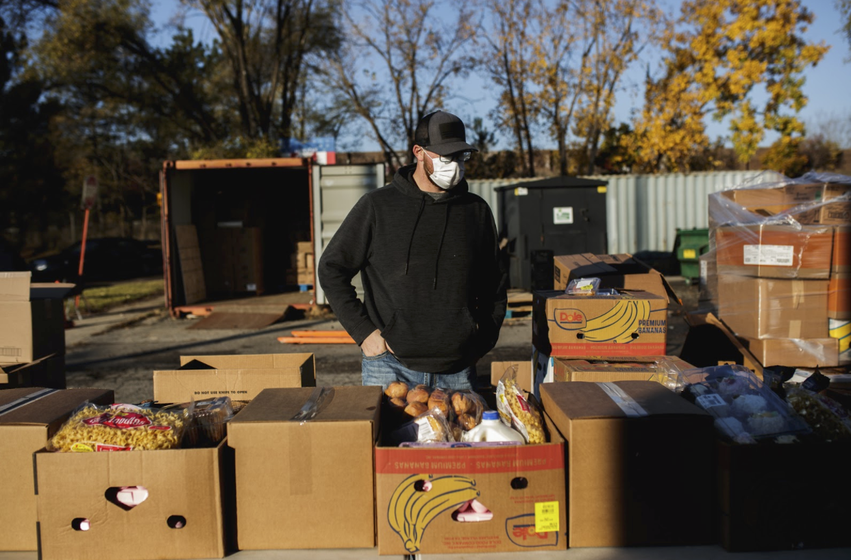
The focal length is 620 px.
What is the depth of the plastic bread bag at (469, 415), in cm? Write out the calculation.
Opposite edges: (463, 390), (463, 434)
Real size: about 15.5 cm
Apparent size = 434 - 390 = 44 px
Distance from the camera = focal length * real size / apparent size = 620 * 15.5 / 44 = 218.4 cm
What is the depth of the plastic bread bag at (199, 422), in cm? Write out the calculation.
Opposite edges: (173, 405), (232, 405)
Real size: about 19.4 cm
Apparent size = 232 - 173 = 59 px
Distance from the camera = focal length * real size / apparent size = 620 * 19.4 / 59 = 203.9 cm
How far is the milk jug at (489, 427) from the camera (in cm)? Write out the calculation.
Opposite edges: (462, 437), (524, 439)
Real size: about 19.6 cm
Apparent size = sqrt((524 - 462)^2 + (439 - 437)^2) = 62 px
Distance from the camera = focal length * real size / apparent size = 620 * 19.6 / 62 = 196.0 cm
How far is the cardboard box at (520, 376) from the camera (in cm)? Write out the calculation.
Opposite edges: (490, 376), (531, 376)
Real size: about 23.7 cm
Apparent size = 531 - 490 = 41 px
Distance from the camera = focal length * real size / apparent size = 620 * 23.7 / 41 = 358.4 cm
